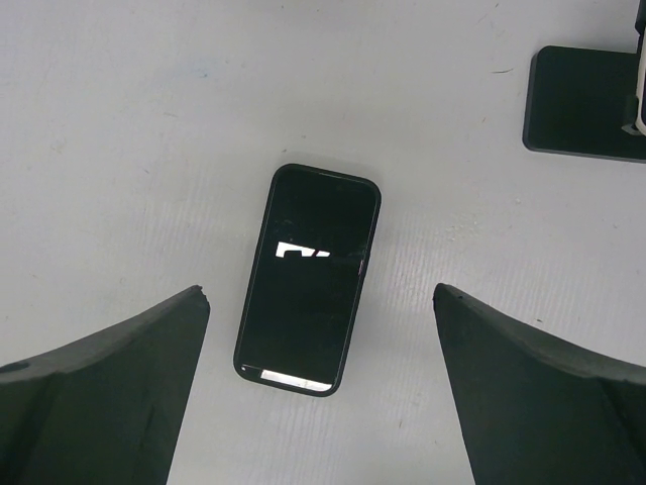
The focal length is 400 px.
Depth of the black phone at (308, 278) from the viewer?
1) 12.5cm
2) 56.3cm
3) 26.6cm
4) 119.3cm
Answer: 3
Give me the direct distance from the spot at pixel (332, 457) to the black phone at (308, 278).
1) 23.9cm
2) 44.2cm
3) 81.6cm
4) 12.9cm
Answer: 4
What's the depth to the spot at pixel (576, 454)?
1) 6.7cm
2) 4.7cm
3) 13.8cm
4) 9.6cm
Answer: 1
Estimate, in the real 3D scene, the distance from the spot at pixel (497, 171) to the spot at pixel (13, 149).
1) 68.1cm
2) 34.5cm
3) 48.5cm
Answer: 2
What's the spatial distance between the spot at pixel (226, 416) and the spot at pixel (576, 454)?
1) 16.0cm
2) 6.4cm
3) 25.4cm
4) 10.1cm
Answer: 3
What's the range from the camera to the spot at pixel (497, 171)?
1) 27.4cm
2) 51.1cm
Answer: 1
